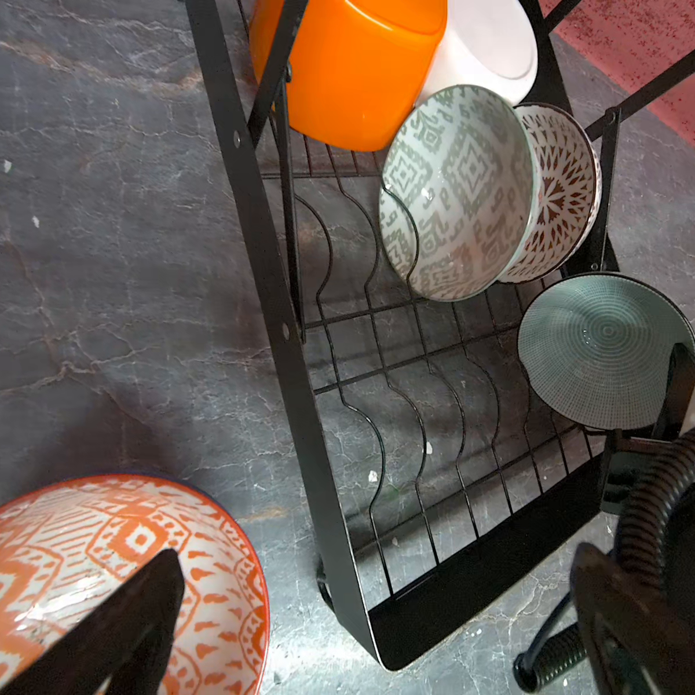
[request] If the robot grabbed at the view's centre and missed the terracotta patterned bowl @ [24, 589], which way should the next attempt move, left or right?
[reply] left
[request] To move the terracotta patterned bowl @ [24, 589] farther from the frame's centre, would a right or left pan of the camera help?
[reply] right
